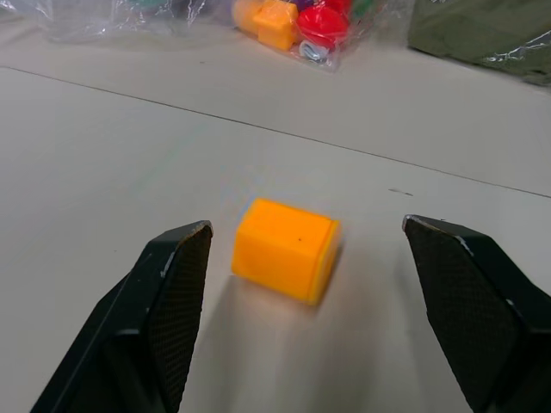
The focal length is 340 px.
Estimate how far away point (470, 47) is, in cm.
23.7
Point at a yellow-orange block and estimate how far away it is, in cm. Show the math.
Position in the image: (287, 249)
Endpoints: (272, 290), (298, 208)
Apparent size = sqrt((298 - 272)^2 + (290 - 208)^2) = 86 px
Real size ≈ 2.8 cm
Depth = focal length * real size / apparent size = 340 * 2.8 / 86 = 11.1 cm
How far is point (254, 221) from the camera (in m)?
0.11
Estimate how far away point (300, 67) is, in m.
0.25
